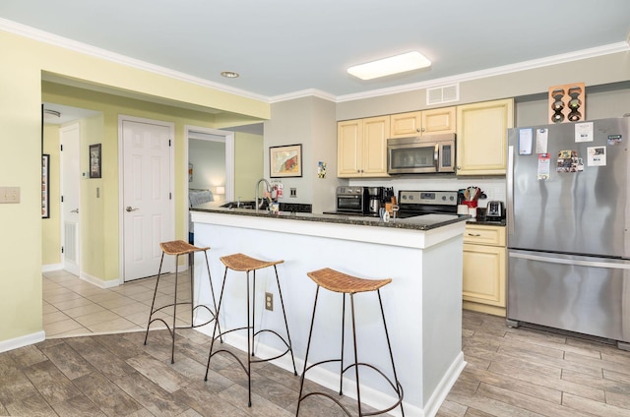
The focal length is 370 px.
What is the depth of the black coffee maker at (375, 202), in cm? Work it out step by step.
Edge pixels: (375, 186), (375, 214)
True size ≈ 34.6 cm
Size in the image = 214 - 186 = 28 px
Distance = focal length × true size / size in the image = 370 × 34.6 / 28 = 457.2 cm
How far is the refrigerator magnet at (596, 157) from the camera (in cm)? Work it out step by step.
Edge pixels: (596, 146), (596, 166)
True size ≈ 15.7 cm
Size in the image = 166 - 146 = 20 px
Distance = focal length × true size / size in the image = 370 × 15.7 / 20 = 290.4 cm
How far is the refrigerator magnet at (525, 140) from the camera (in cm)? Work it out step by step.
Edge pixels: (525, 128), (525, 155)
True size ≈ 22.6 cm
Size in the image = 155 - 128 = 27 px
Distance = focal length × true size / size in the image = 370 × 22.6 / 27 = 309.7 cm
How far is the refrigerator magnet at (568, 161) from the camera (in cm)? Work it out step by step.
Edge pixels: (556, 161), (582, 161)
True size ≈ 20.9 cm
Size in the image = 582 - 556 = 26 px
Distance = focal length × true size / size in the image = 370 × 20.9 / 26 = 297.4 cm
